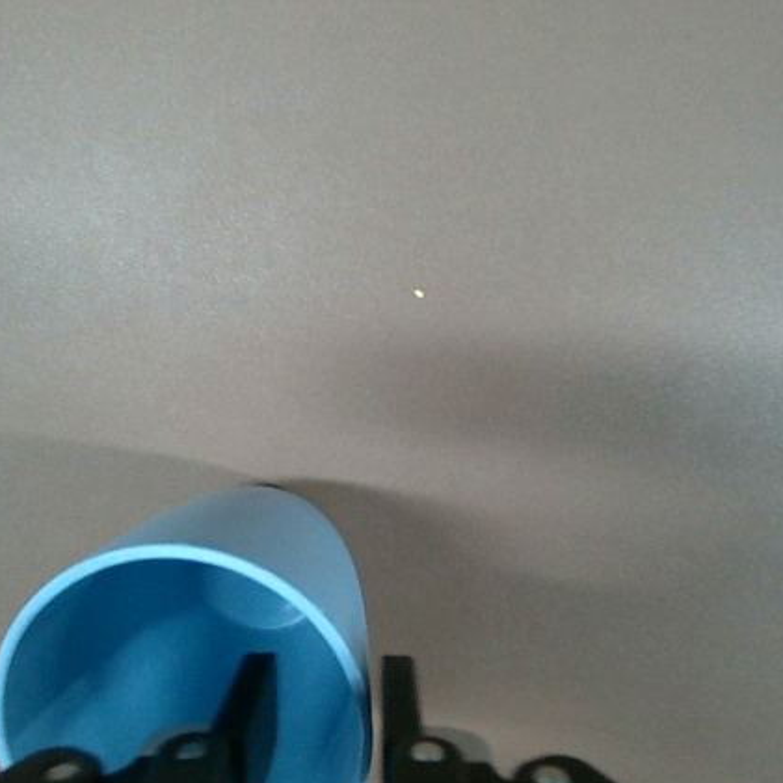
Please report the left/right offset of the cup at (190,670) from the gripper. I need it in millimetres. No need to be exact.
Answer: Left by 45 millimeters
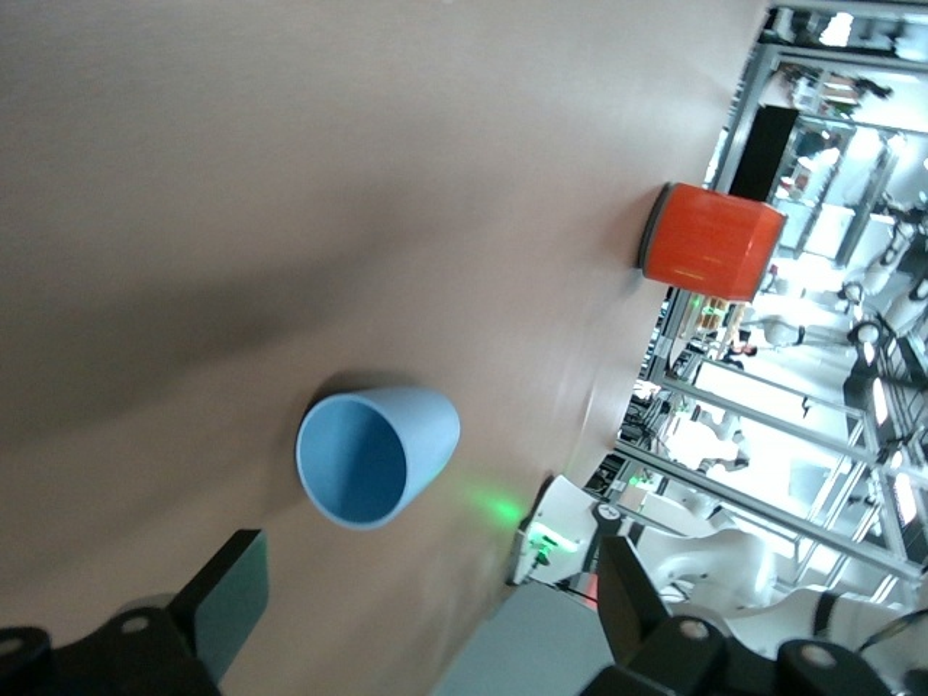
Please report the left/right offset of the cup from the gripper. I need it in millimetres. No need to be exact.
Answer: Left by 56 millimeters
